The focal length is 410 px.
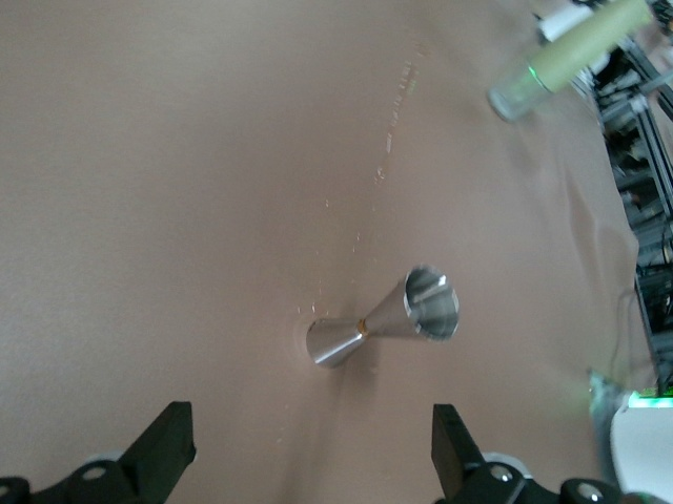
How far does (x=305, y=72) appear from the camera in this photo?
1.448 ft

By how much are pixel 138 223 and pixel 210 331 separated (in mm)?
90

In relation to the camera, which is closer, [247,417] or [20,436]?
[20,436]

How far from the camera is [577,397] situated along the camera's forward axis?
523mm

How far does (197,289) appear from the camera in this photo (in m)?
0.28

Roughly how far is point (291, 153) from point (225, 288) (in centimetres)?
15.4

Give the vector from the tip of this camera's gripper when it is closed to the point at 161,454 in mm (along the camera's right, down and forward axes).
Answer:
(-45, -1, -40)

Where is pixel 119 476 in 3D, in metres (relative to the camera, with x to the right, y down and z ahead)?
(-0.056, 0.056, 0.102)

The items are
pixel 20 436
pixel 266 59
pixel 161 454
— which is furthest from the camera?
pixel 266 59

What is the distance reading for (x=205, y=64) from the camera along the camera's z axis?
0.36 meters

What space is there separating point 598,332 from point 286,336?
54.4 cm

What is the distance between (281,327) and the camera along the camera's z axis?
0.31 meters

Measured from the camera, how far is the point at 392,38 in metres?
0.58

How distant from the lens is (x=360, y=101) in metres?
0.48

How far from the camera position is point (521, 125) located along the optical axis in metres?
0.75

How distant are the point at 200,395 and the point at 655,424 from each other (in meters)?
0.55

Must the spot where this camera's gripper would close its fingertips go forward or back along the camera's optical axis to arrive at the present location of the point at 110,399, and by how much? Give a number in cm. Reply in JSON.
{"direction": "forward", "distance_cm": 6.8}

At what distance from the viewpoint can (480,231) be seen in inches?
20.88

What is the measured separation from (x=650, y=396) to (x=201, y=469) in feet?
2.35

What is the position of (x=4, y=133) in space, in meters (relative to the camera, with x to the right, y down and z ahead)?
(-0.208, -0.076, 0.251)

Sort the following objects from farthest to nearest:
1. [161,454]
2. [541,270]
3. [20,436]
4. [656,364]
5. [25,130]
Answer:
[656,364] > [541,270] > [25,130] > [20,436] > [161,454]

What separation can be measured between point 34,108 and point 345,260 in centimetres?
25.5

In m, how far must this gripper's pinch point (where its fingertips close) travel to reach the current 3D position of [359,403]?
0.17

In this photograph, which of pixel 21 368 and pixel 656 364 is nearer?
pixel 21 368

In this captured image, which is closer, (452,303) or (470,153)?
(452,303)

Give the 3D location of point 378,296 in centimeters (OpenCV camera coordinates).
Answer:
(3.5, 3.8, 38.3)

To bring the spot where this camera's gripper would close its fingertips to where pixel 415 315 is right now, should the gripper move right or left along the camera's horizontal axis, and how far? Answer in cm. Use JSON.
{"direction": "right", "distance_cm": 6.1}
